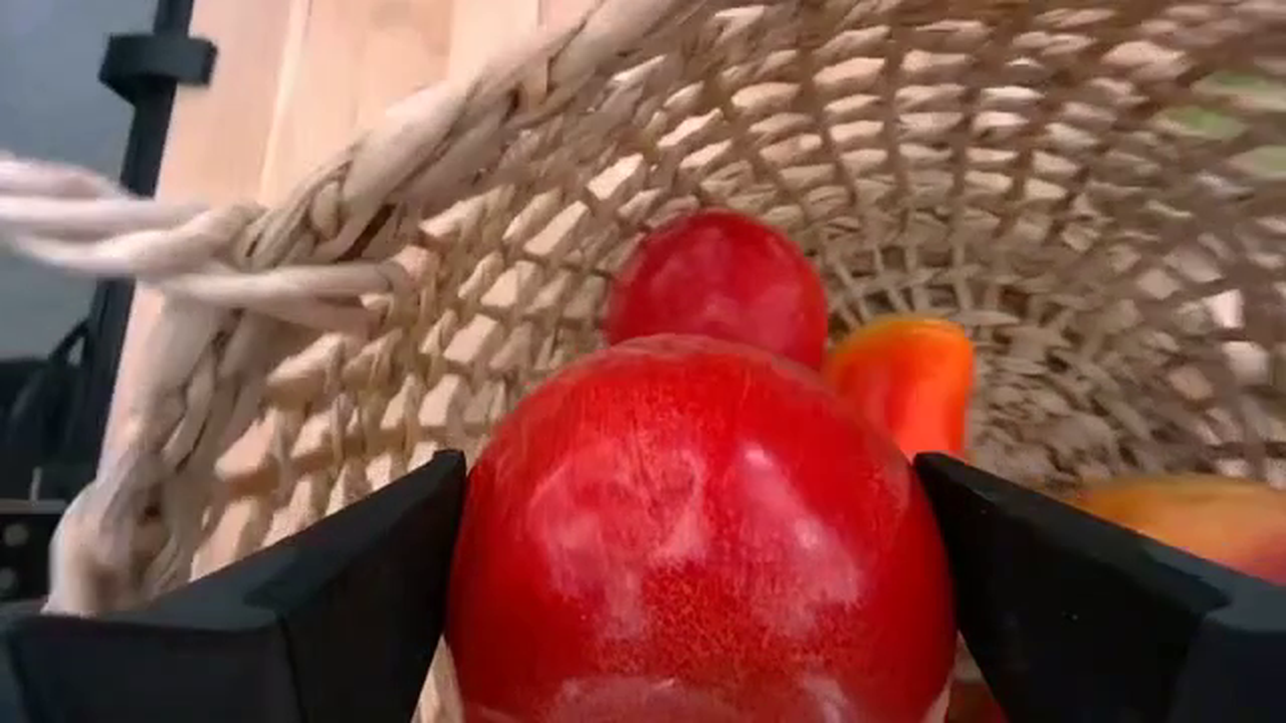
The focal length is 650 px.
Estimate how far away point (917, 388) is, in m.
0.22
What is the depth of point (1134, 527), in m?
0.20
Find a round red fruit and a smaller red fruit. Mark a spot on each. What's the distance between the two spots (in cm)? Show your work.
Round red fruit: at (700, 527), depth ≈ 7.8 cm
Smaller red fruit: at (716, 282), depth ≈ 21.7 cm
Offset across the image ≈ 5.1 cm
Depth offset = 21.7 - 7.8 = 13.9 cm
Straight-line distance = √(offset across the image² + depth offset²) = √(5.1² + 13.9²) = 14.8 cm
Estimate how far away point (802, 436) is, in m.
0.09
